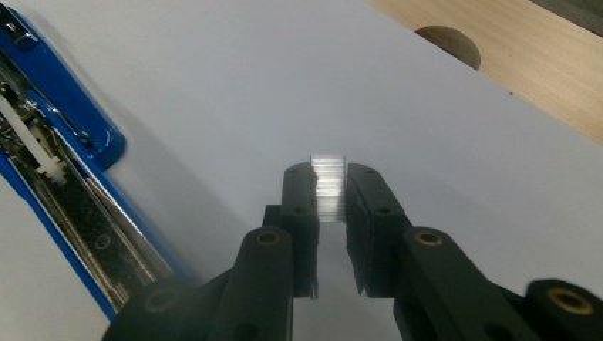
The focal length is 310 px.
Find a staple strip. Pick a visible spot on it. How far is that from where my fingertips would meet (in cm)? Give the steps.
Where the fingertips would meet: at (325, 188), depth ≈ 11.2 cm
Staple strip: at (327, 186), depth ≈ 9.4 cm
Ahead = object depth - fingertip depth = 9.4 - 11.2 = -1.8 cm
Right of the fingertips ≈ -0.1 cm
Down from the fingertips ≈ -0.1 cm
Distance = sqrt(ahead^2 + right^2 + down^2) = sqrt((-1.8)^2 + (-0.1)^2 + (-0.1)^2) = 1.8 cm
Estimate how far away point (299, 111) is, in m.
0.163
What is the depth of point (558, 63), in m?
0.200
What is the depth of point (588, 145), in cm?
15.4
